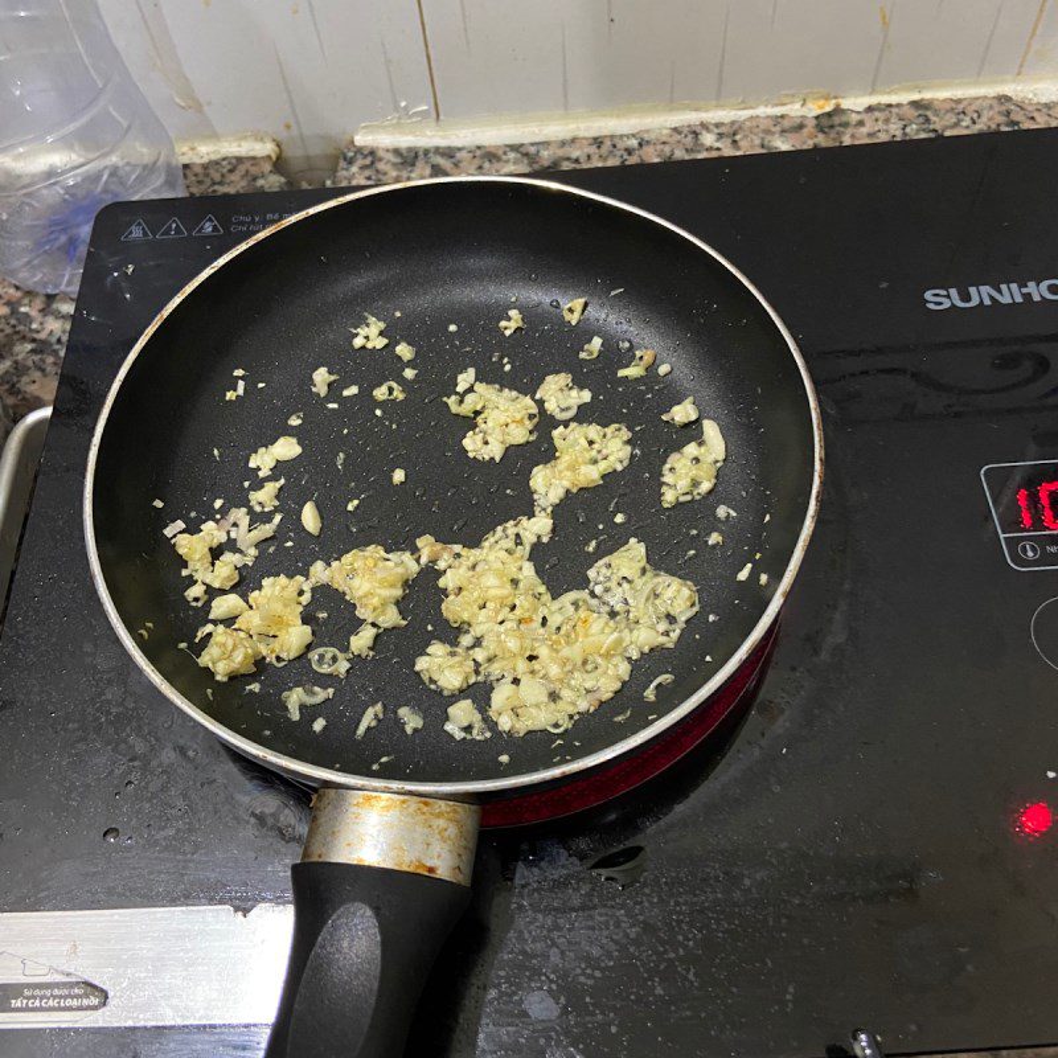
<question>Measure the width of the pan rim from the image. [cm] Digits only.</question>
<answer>19.5</answer>
